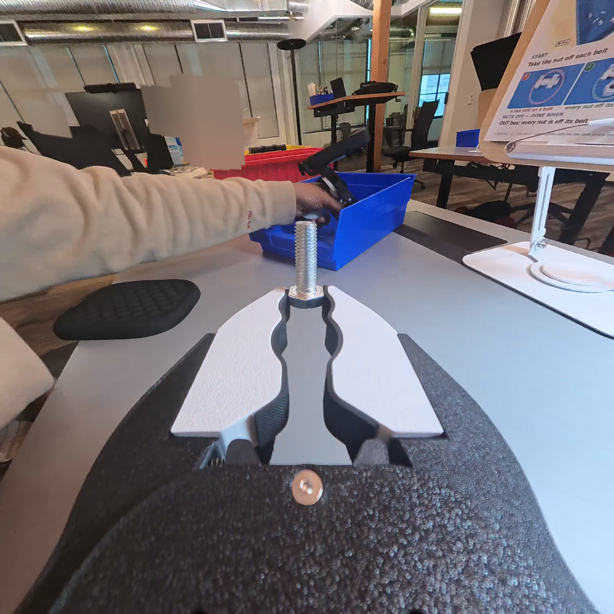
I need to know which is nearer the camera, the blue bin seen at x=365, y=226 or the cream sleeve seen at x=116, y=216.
The cream sleeve.

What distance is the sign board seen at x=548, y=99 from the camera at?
Roughly 29.6 centimetres.

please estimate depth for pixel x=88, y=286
Roughly 208.5 centimetres.

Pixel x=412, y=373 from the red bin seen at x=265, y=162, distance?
Roughly 85.2 centimetres.

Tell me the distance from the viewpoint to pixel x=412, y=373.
Roughly 7.9 centimetres.

